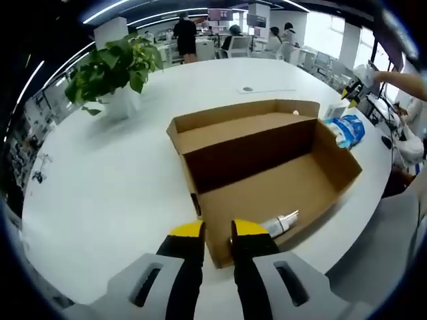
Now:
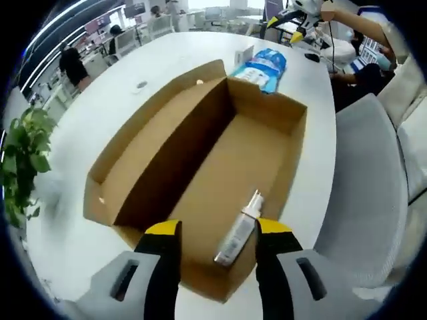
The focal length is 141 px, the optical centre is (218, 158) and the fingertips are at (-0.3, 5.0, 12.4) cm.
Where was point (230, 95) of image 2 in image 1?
[313, 134]
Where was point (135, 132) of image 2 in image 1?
[228, 118]
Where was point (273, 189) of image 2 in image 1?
[308, 217]
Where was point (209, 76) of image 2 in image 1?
[304, 111]
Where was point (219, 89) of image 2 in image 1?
[308, 123]
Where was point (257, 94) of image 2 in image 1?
[332, 143]
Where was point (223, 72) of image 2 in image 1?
[316, 114]
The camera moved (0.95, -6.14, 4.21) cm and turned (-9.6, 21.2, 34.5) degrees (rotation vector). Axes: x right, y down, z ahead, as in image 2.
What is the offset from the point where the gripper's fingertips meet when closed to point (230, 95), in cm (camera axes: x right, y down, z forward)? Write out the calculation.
In image 1: (313, 134)
Lens distortion: too large to triangulate
Depth ≈ 25.5 cm
Right of the camera ≈ 2.3 cm
Down from the camera ≈ -12.4 cm
Offset = (right, down, depth) − fingertips = (2.3, -12.4, 25.5) − (-0.3, 5.0, 12.4) = (2.6, -17.4, 13.1) cm
If I closed now, would that point be between the fingertips? no
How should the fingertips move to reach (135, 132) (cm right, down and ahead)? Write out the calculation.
In image 1: (228, 118)
Lens distortion: too large to triangulate
Depth ≈ 26.3 cm
Right of the camera ≈ -18.1 cm
Down from the camera ≈ -5.7 cm
Offset = (right, down, depth) − fingertips = (-18.1, -5.7, 26.3) − (-0.3, 5.0, 12.4) = (-17.8, -10.7, 13.9) cm
If I closed now, would that point be between the fingertips? no
